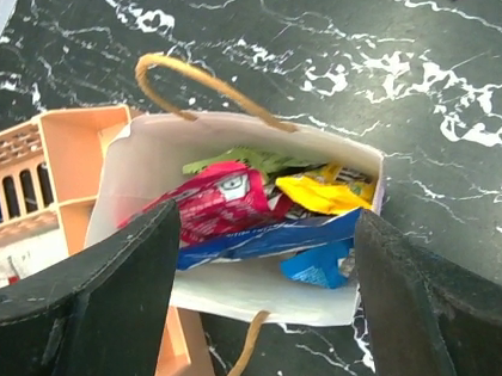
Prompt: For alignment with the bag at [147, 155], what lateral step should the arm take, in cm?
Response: 7.2 cm left.

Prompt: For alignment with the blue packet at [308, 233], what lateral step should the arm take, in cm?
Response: 2.3 cm right.

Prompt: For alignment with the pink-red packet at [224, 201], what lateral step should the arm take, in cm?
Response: 2.6 cm left.

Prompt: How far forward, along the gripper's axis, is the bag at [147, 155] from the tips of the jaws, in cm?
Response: 10.1 cm.

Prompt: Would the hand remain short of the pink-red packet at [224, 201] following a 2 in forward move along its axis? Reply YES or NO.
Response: YES.

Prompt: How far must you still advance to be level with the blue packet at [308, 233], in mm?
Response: 55 mm.

